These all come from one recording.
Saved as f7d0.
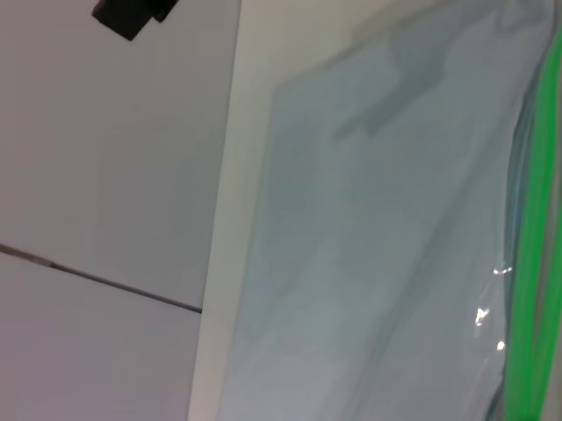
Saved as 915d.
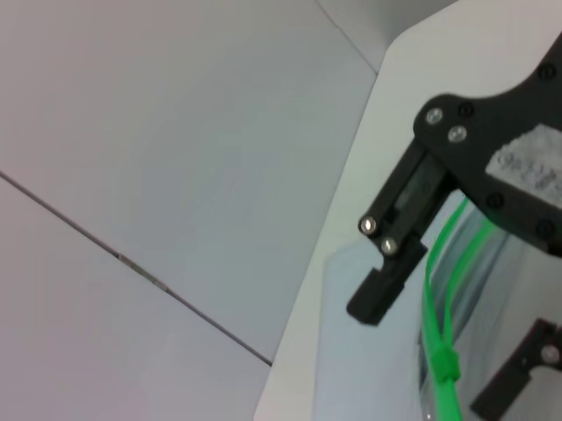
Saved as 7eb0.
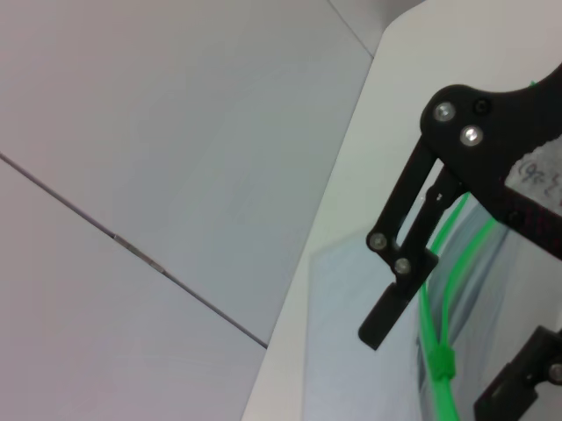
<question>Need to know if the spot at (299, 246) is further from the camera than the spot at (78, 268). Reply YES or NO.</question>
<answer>YES</answer>
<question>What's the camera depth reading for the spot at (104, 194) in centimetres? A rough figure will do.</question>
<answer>38</answer>
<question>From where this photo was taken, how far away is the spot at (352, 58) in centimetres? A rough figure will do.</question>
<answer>65</answer>
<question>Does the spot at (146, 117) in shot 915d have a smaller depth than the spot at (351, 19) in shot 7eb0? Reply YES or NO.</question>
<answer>YES</answer>
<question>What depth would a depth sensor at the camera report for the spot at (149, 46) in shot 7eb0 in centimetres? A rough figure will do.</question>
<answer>43</answer>
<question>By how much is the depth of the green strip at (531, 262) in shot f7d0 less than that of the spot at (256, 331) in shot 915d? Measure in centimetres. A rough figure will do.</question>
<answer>23</answer>
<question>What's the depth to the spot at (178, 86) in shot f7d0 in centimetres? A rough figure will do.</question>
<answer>48</answer>
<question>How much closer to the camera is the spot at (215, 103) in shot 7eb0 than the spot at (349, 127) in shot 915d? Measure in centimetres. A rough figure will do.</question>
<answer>15</answer>
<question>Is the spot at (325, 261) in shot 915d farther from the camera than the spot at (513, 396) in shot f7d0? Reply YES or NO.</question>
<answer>YES</answer>
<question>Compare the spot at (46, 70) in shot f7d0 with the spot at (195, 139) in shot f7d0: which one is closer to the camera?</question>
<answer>spot at (46, 70) in shot f7d0</answer>
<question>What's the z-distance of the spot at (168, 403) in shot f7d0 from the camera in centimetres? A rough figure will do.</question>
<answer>38</answer>
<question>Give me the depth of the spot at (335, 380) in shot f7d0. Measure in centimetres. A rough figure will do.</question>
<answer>30</answer>
